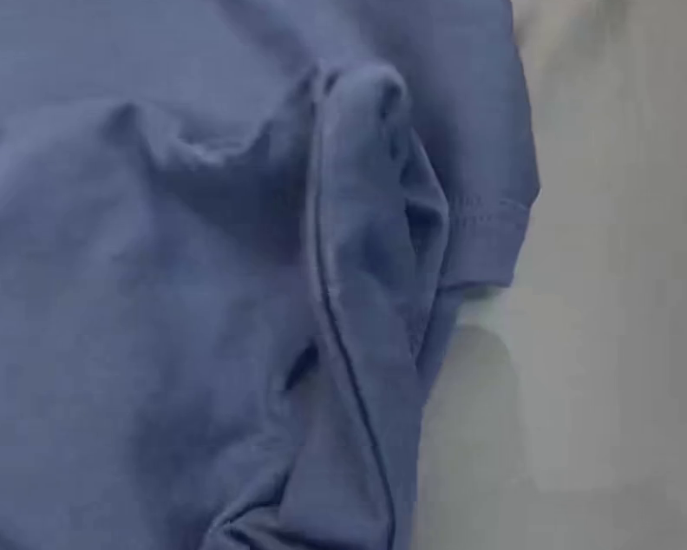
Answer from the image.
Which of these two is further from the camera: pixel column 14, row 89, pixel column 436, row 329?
pixel column 14, row 89

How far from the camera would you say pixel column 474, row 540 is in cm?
10.3

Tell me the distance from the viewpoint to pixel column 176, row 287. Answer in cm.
12.2

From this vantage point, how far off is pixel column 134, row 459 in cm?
10.5

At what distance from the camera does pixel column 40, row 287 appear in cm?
12.0

